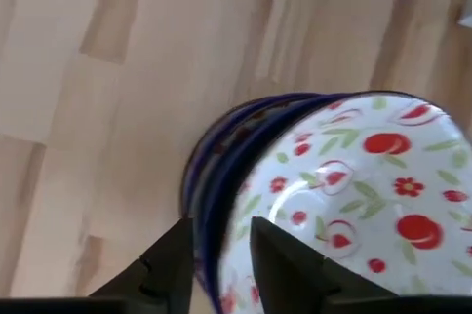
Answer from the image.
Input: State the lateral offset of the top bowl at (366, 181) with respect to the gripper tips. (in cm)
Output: It's 7.7 centimetres to the right.
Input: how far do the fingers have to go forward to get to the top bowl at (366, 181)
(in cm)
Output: Roughly 5.4 centimetres ahead of the tips.
